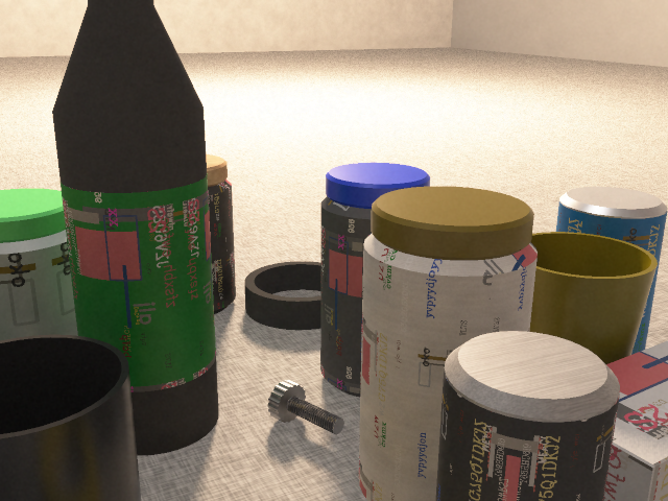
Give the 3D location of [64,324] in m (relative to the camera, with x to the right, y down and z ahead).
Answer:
(-0.165, 0.045, 0.446)

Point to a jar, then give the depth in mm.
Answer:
(426, 310), 305 mm

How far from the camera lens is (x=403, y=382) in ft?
1.05

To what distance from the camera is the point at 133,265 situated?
369 mm

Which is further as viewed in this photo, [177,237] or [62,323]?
[62,323]

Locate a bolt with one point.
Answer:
(294, 406)

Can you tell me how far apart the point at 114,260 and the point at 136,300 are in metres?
0.02

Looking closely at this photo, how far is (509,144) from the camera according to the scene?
51.90 inches

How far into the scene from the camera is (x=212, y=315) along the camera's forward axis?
0.42 m

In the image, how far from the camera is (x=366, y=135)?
4.594 ft

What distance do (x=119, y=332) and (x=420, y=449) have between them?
0.17m

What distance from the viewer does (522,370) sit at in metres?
0.22

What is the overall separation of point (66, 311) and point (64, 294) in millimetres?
11

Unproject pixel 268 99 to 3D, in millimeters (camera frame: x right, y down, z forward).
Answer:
(-171, -395, 1904)

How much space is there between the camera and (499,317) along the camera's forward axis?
30.7 centimetres

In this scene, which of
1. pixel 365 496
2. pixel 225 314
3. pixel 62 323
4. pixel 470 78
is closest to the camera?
pixel 365 496

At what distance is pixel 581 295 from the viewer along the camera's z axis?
368 mm

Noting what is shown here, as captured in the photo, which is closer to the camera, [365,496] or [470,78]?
[365,496]

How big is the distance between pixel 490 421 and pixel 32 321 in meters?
0.32
